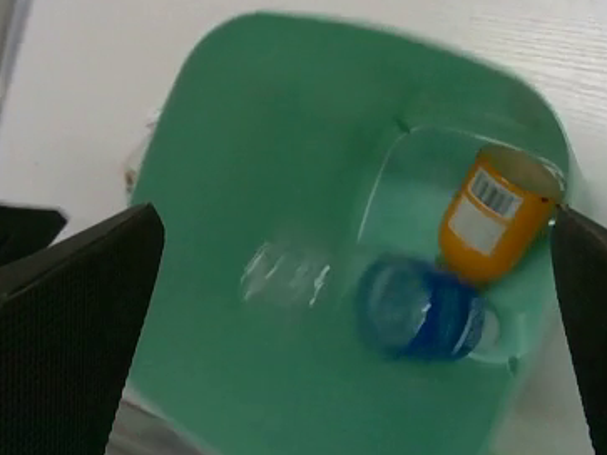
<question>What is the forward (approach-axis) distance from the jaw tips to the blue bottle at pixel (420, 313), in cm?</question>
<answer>About 10 cm along the axis.</answer>
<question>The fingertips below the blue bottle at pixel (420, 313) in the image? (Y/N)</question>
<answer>N.</answer>
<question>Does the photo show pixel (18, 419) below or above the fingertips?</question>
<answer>Pixel (18, 419) appears below the fingertips in the photo.</answer>
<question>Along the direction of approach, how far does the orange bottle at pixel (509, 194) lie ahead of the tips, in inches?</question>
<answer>The orange bottle at pixel (509, 194): 7 in.</answer>
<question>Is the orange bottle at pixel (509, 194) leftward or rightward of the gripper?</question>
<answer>Looks like right.</answer>
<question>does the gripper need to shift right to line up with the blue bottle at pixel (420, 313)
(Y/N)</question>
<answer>Y</answer>
